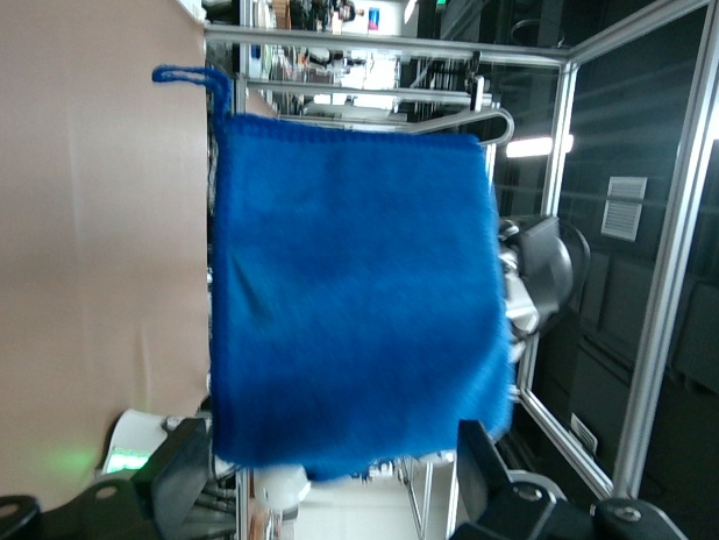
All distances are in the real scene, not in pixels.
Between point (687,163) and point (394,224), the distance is 1074 millimetres.
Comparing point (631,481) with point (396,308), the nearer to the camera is point (396,308).
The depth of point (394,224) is 171 millimetres.
